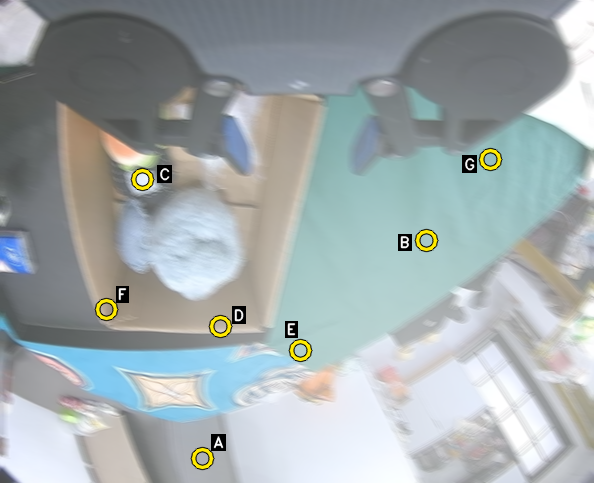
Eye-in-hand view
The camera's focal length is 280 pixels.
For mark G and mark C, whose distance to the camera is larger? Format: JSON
{"value": "mark G"}

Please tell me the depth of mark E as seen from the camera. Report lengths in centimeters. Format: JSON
{"value_cm": 47.5}

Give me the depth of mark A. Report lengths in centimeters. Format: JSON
{"value_cm": 99.4}

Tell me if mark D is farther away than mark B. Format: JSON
{"value": false}

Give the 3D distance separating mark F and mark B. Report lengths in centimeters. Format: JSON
{"value_cm": 43.3}

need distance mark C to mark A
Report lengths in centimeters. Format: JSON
{"value_cm": 147.0}

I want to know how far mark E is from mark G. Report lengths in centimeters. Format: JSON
{"value_cm": 46.9}

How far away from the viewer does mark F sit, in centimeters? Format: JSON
{"value_cm": 18.4}

